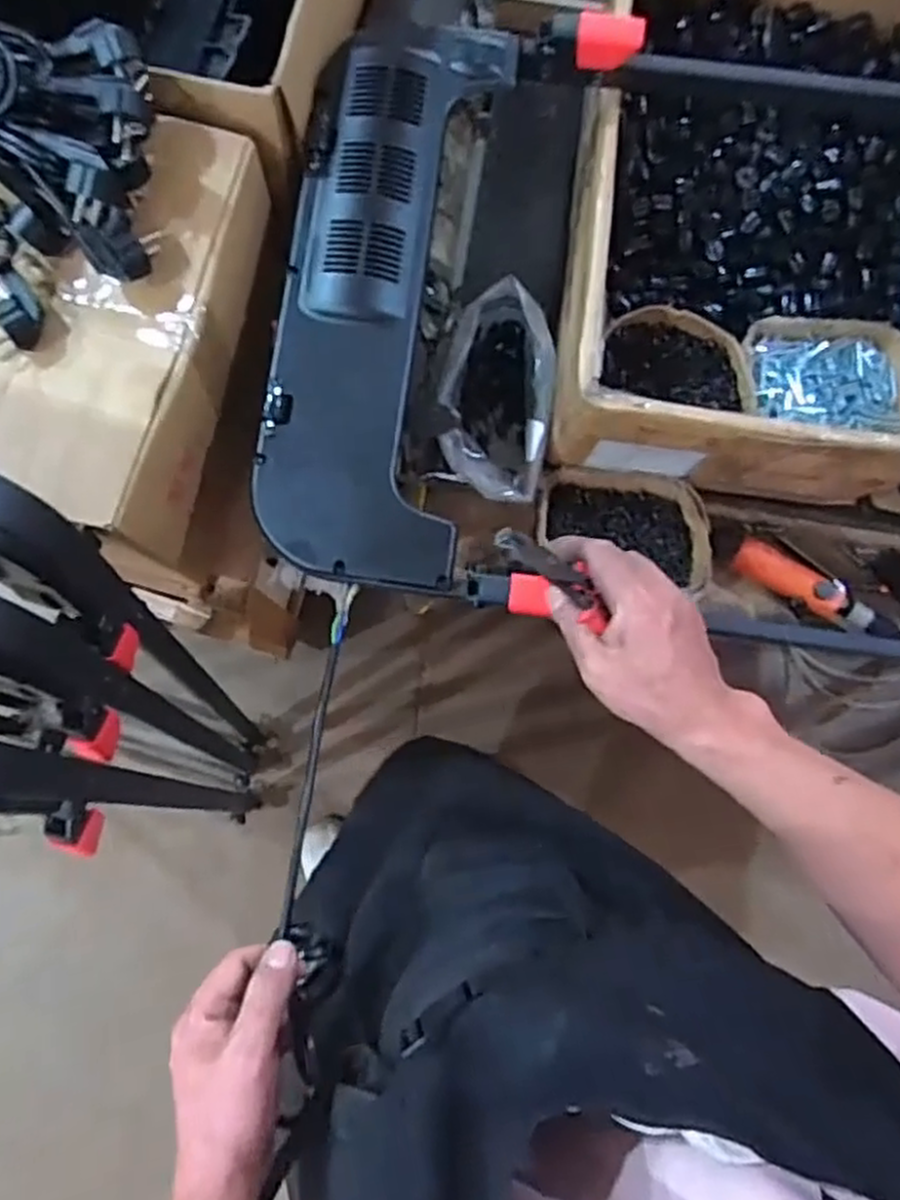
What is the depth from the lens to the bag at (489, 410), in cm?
79.1
